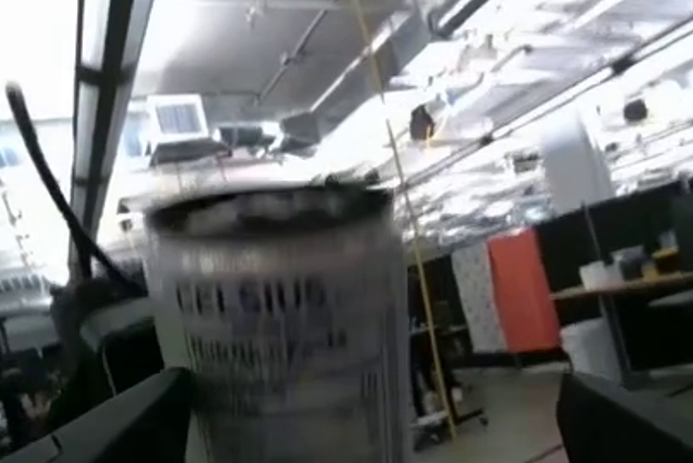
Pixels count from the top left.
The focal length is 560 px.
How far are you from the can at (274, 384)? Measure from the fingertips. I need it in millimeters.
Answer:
About 27 mm
